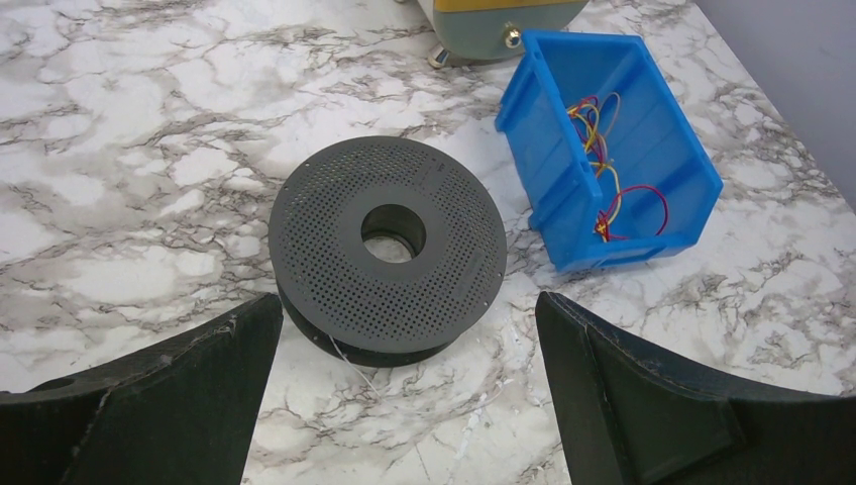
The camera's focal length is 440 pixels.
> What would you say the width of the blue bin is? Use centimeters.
17.8
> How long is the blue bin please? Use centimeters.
26.6
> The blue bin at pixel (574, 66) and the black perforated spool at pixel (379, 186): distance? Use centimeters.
28.2
